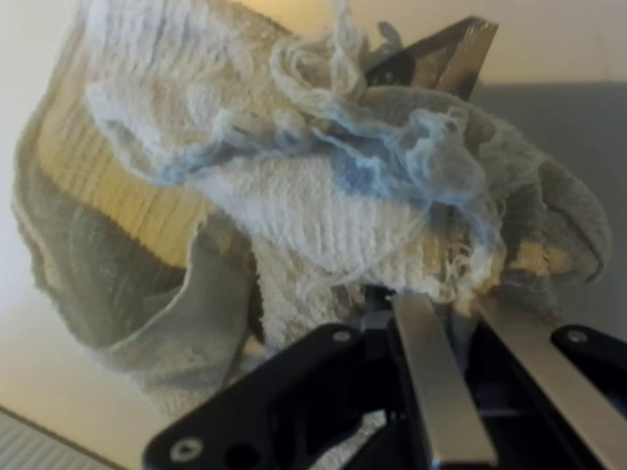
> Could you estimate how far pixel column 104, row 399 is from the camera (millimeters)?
I'd estimate 267 mm.
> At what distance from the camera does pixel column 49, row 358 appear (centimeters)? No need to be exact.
Close to 26 cm.
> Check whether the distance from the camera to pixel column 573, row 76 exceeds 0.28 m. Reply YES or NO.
NO
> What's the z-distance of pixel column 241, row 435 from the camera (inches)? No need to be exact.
Maybe 3 in.
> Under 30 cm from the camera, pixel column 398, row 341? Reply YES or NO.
YES
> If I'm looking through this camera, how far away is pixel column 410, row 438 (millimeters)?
About 85 mm.
